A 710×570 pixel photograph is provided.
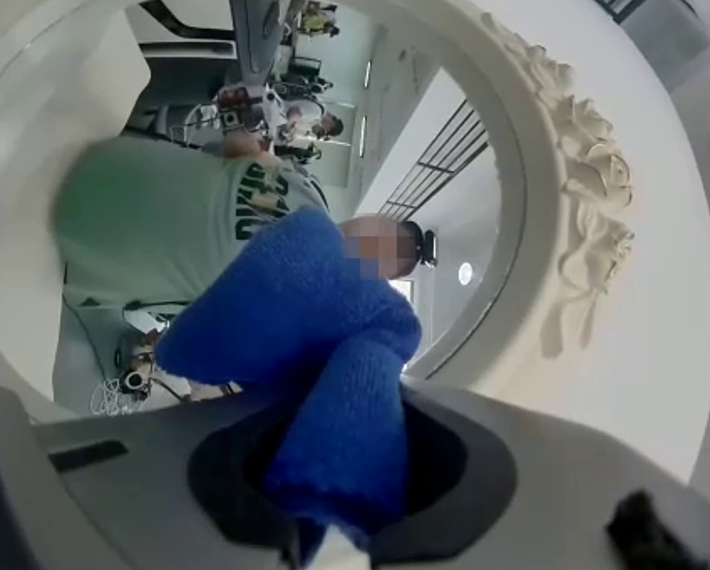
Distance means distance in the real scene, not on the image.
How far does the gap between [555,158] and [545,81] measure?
8.1 cm

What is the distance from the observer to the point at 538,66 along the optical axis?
139mm

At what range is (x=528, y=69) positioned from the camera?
5.56 inches

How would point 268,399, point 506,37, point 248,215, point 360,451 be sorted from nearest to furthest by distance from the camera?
point 360,451
point 268,399
point 506,37
point 248,215

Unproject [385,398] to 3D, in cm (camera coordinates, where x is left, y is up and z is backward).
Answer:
(-1.0, -3.8, -8.2)

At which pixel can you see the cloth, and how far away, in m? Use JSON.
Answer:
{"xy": [303, 326], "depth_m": 0.105}

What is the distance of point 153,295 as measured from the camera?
523 mm

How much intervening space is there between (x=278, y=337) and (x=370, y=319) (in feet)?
0.129

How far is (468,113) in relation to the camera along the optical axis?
2.539 m

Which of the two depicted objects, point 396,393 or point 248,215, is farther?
point 248,215

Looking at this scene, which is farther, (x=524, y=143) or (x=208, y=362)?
(x=524, y=143)

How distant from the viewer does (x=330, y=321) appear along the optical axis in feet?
0.347

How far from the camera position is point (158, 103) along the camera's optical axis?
0.771m

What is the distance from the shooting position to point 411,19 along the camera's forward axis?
176mm

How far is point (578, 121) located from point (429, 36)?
0.564 feet

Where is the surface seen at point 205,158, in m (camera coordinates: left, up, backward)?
(0.396, 0.320, -0.552)

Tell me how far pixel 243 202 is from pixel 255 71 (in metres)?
0.625

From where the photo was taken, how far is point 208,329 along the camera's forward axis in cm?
10.0
